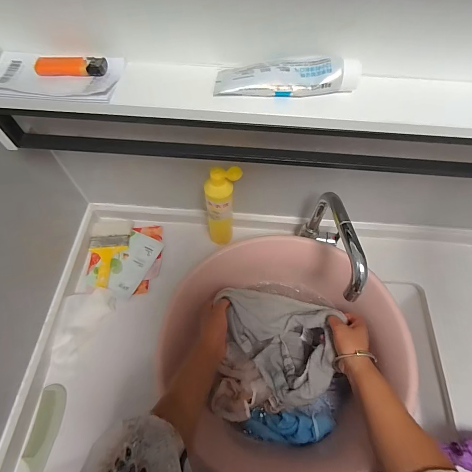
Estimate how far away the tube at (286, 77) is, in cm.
34.5
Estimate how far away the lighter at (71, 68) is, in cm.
36.3
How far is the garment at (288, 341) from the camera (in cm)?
57.6
